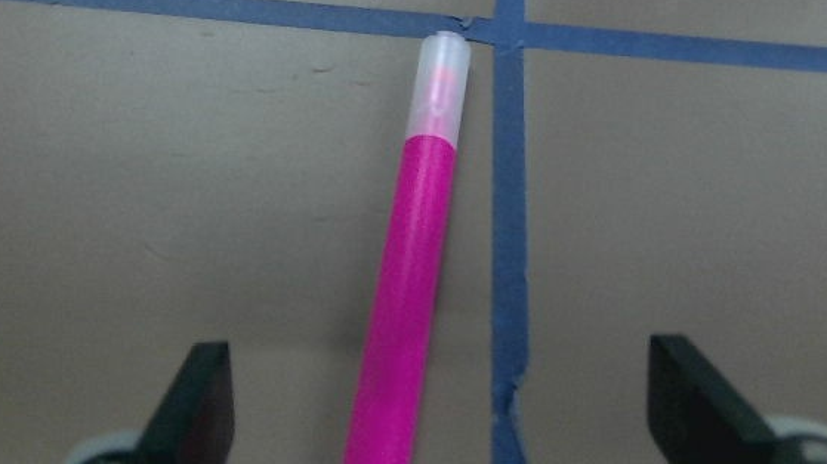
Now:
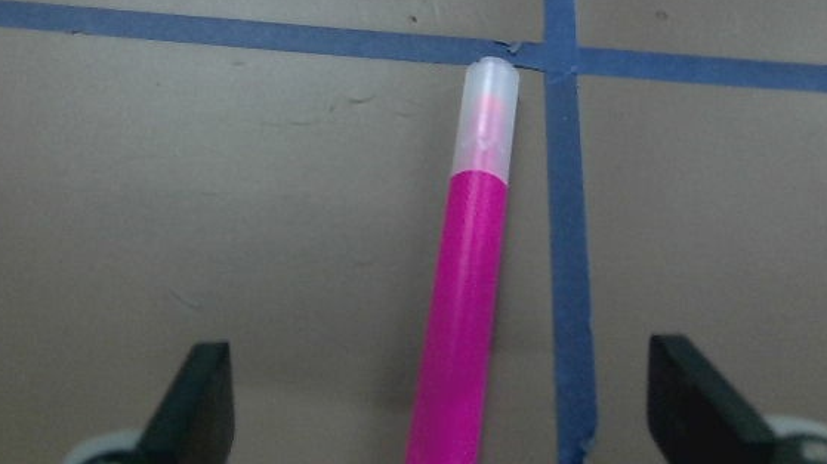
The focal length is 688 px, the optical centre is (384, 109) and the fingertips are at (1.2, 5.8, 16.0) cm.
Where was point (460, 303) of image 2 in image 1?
[408, 255]
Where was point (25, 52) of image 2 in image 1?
[6, 21]
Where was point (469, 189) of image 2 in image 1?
[421, 152]
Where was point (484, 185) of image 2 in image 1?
[435, 148]
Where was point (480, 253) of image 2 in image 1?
[429, 211]
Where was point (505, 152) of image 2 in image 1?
[455, 119]
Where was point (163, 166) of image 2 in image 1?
[136, 128]
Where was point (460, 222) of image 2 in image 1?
[412, 182]
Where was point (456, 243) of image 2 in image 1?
[407, 201]
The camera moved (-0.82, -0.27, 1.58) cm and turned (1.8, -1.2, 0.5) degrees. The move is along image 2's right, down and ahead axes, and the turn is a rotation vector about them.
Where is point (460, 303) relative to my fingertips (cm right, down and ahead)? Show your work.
In image 1: (408, 255)
Lens distortion: small
With the camera's turn undone = (408, 255) rotated by (-1.8, 1.2, -0.5) degrees = (424, 278)
Parallax in x = 424 - 460 = -36 px
Pixels from centre = 424 - 384 = 40 px
Depth = (focal length * move right - pixels from centre * move ahead) / parallax = (688 * (-0.82) - 40 * 1.58) / (-36) = (-564.16 - 63.2) / (-36) = -627.36 / (-36) = 17.4 cm
Right of the camera = (x - centre x) * depth / focal length = (460 - 384) * 17.4 / 688 = 1.9 cm
Down from the camera = (y - centre y) * depth / focal length = (303 - 109) * 17.4 / 688 = 4.9 cm
From the fingertips = (right, down, depth) - fingertips = (1.9, 4.9, 17.4) - (1.2, 5.8, 16.0) = (0.7, -0.9, 1.4) cm
Between the fingers? maybe
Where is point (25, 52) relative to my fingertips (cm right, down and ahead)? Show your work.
In image 1: (6, 21)
Lens distortion: small
With the camera's turn undone = (6, 21) rotated by (-1.8, 1.2, -0.5) degrees = (25, 47)
Parallax in y = 47 - 52 = -5 px, too small to triangulate
Depth: about 21.3 cm
Right of the camera = (x - centre x) * depth / focal length = (25 - 384) * 21.3 / 688 = -11.1 cm
Down from the camera = (y - centre y) * depth / focal length = (52 - 109) * 21.3 / 688 = -1.8 cm
From the fingertips = (right, down, depth) - fingertips = (-11.1, -1.8, 21.3) - (1.2, 5.8, 16.0) = (-12.3, -7.6, 5.3) cm
Between the fingers? no
